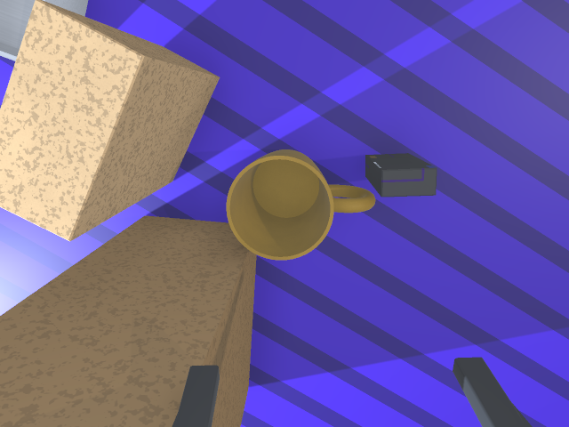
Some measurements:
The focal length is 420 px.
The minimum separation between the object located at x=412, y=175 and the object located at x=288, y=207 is 0.4 centimeters.
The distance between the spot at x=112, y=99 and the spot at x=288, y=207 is 19.8 centimeters.
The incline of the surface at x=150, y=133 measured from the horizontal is 90 deg.
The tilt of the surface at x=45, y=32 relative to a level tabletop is 0 deg.
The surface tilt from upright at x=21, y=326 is 0 deg.
